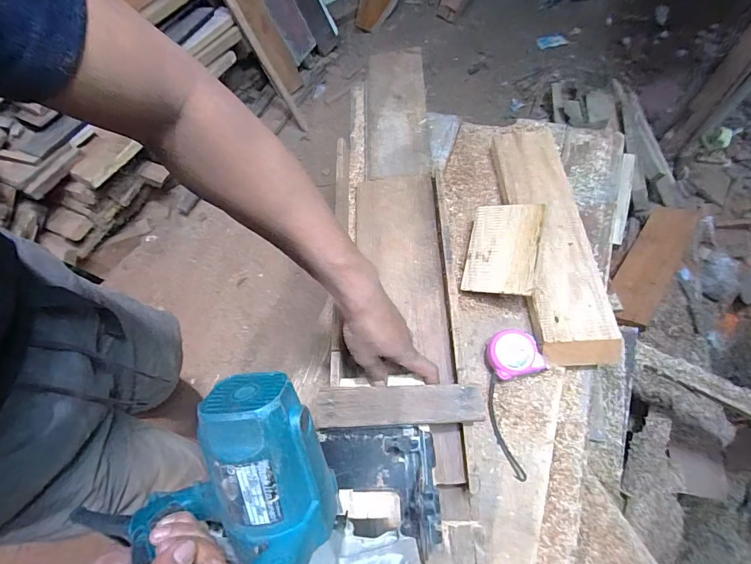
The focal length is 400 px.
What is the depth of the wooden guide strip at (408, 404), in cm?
45.6
